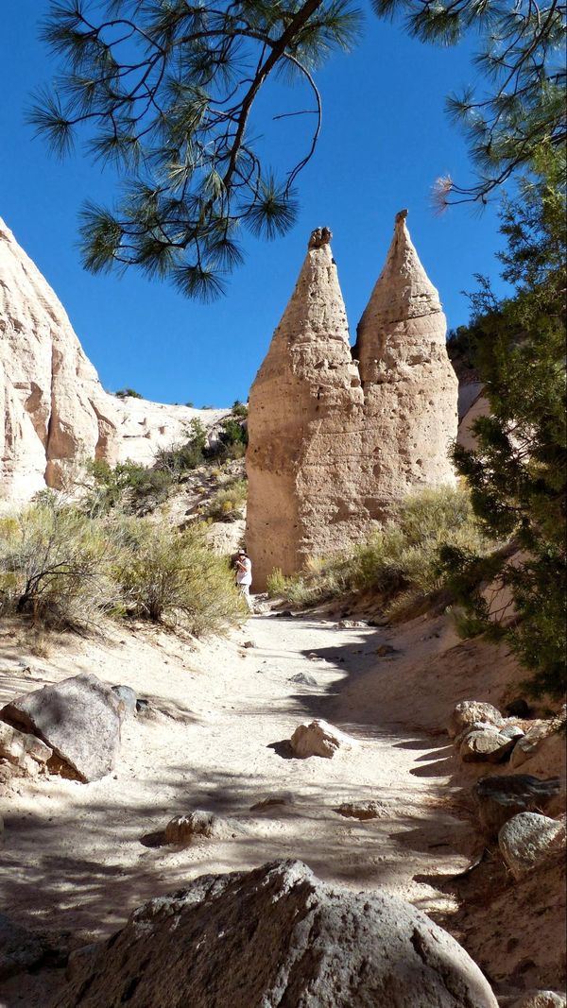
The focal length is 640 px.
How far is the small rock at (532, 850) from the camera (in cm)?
200.0
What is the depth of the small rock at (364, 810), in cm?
297.7
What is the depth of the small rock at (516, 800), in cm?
250.2
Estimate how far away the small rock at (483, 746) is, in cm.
345.7
